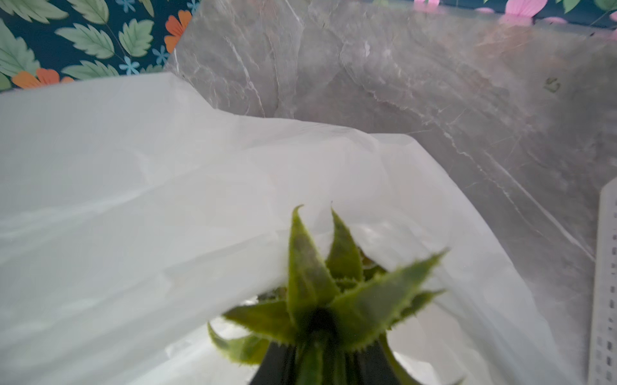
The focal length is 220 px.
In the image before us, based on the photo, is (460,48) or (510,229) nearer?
(510,229)

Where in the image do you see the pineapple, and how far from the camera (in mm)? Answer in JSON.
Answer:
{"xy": [317, 294], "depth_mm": 72}

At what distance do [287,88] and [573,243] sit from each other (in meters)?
0.394

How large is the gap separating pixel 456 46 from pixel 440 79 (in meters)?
0.053

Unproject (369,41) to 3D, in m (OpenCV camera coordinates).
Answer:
(0.078, -0.210, 0.334)

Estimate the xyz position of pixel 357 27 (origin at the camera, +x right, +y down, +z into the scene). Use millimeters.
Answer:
(62, -237, 344)

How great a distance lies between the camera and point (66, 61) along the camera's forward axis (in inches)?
14.24

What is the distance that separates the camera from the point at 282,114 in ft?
1.117

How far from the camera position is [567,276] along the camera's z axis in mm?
218

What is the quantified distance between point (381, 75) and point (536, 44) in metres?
0.193

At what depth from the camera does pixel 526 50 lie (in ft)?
0.911

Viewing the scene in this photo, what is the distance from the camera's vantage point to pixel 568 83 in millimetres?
257

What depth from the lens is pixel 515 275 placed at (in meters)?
0.223

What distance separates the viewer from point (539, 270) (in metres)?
0.224

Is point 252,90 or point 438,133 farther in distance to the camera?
point 252,90

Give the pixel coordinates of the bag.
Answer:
[167, 200]

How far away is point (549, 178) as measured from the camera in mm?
240

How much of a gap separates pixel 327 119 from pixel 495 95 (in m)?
0.215

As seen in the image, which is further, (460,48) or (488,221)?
(460,48)
